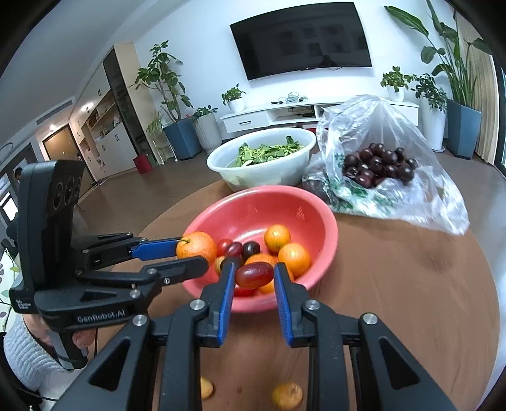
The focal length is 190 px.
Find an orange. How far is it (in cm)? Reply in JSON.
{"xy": [276, 237], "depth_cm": 25.0}
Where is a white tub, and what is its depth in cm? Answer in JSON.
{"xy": [285, 170], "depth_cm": 33.0}
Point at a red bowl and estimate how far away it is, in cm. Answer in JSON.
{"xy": [241, 217], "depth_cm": 30.6}
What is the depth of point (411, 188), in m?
0.227
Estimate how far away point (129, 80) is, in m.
1.852
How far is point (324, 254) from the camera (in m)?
0.178
